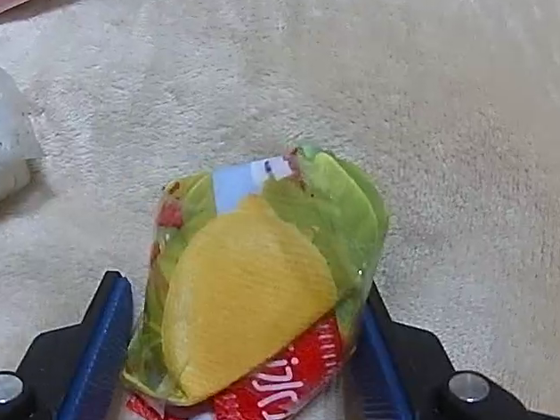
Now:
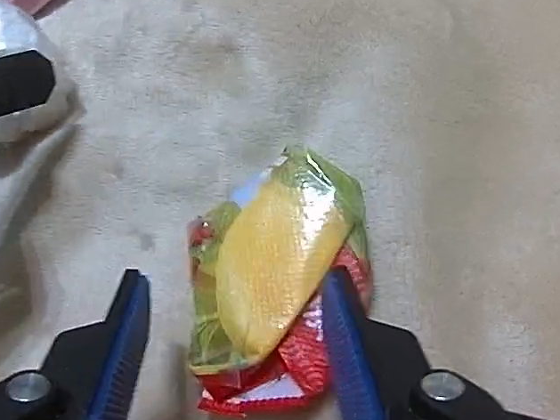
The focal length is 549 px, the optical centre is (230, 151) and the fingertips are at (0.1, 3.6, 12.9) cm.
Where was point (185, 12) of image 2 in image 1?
[247, 84]
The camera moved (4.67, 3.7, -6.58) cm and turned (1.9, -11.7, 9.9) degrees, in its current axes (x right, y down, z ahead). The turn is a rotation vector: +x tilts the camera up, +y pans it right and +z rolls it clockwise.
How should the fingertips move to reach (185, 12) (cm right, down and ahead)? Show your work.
Match in image 1: (247, 84)
Lens distortion: small
Corrected for the turn = (247, 84) rotated by (-1.9, 11.7, -9.9) degrees = (350, 89)
Shift in x = 350 - 185 = 165 px
Pixels from centre = 350 - 230 = 120 px
Depth = (focal length * move right - pixels from centre * move ahead) / shift = (549 * 4.67 - 120 * (-6.58)) / 165 = (2563.83 - (-789.6)) / 165 = 3353.43 / 165 = 20.3 cm
Right of the camera ~ -1.7 cm
Down from the camera ~ -5.3 cm
From the fingertips = (right, down, depth) - fingertips = (-1.7, -5.3, 20.3) - (0.1, 3.6, 12.9) = (-1.8, -8.9, 7.4) cm
If I closed now, would that point be between the fingertips? no
